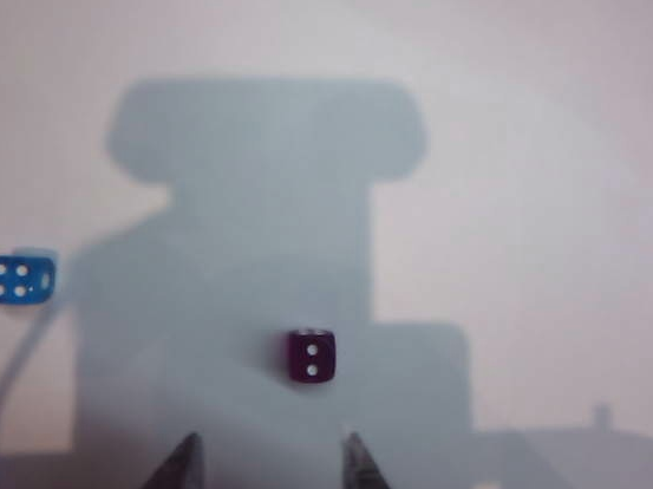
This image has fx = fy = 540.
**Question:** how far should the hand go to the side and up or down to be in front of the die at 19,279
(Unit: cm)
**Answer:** 6.4 cm to the left, 0.4 cm up

